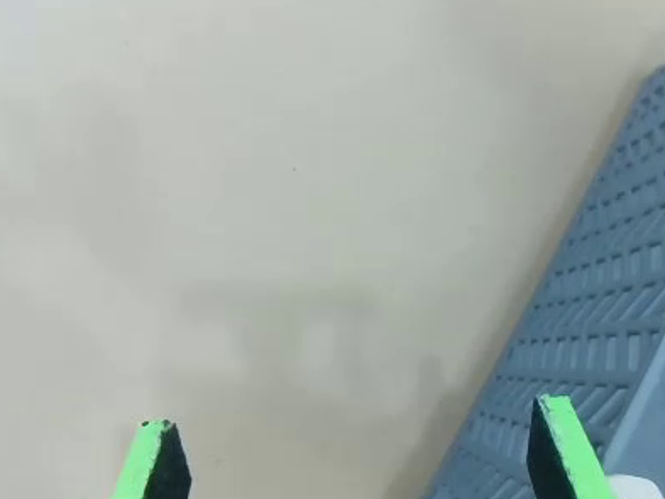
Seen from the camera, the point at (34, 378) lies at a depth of 23.6 cm.
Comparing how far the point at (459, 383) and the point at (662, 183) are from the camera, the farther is the point at (459, 383).
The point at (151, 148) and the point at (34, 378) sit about 11.0 cm from each other.
